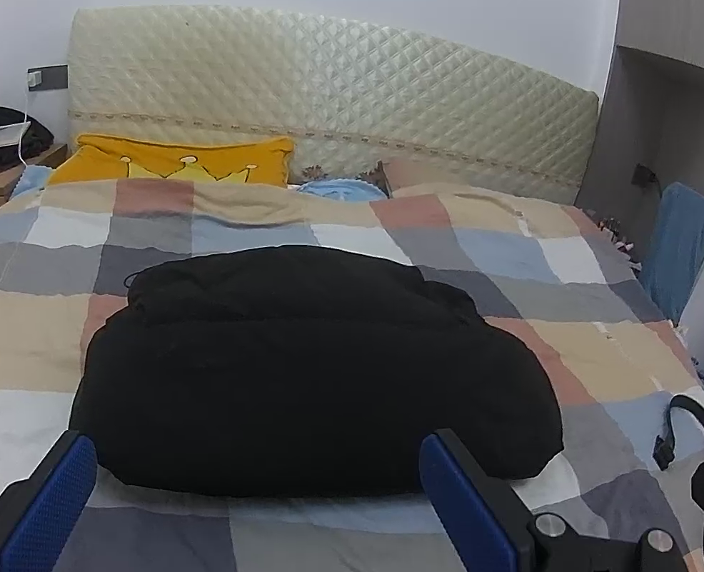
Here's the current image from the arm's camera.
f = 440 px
Prompt: Need to know the nearer one: the spot at pixel (144,469) or the spot at pixel (346,42).
Response: spot at pixel (144,469)

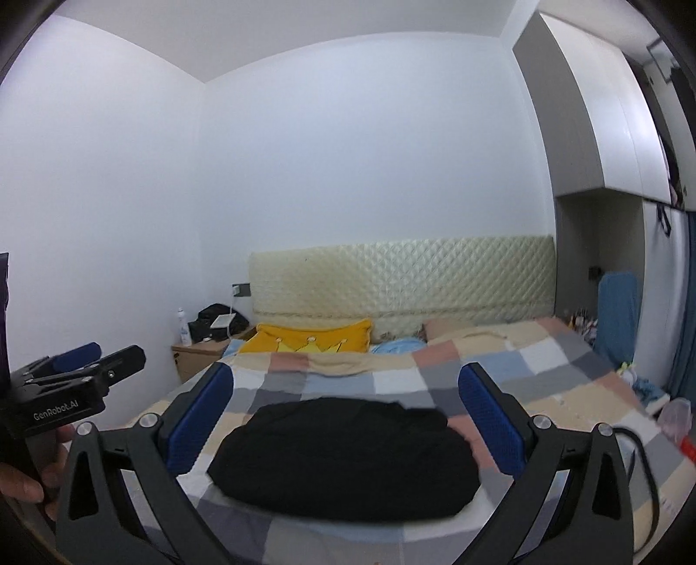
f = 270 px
Prompt: Need to know the nearer one: the spot at pixel (491,172) or the spot at pixel (500,384).
Response: spot at pixel (500,384)

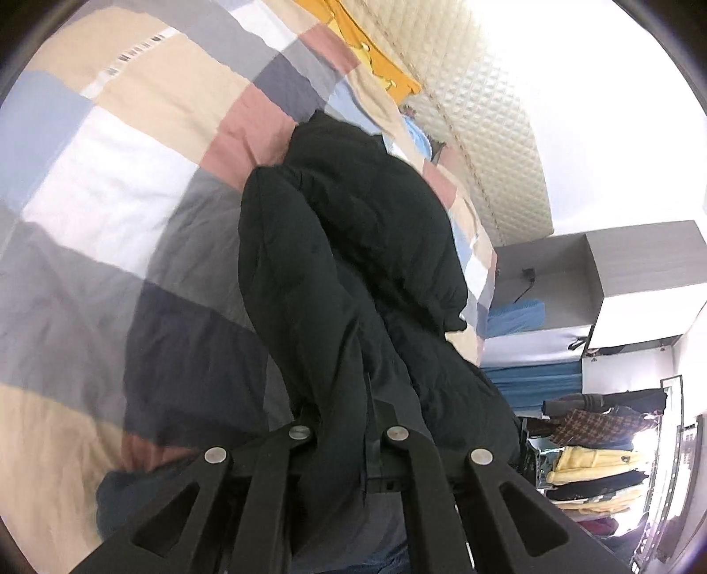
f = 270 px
Prompt: Need to know the nearer one: the spot at pixel (574,290) or the spot at pixel (517,402).
Response: spot at pixel (574,290)

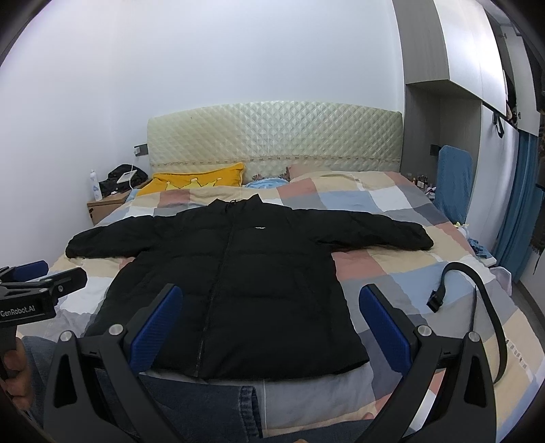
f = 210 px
Prompt: Need to know the nearer one: the spot at pixel (262,361) or the spot at pixel (312,217).
Response: spot at pixel (262,361)

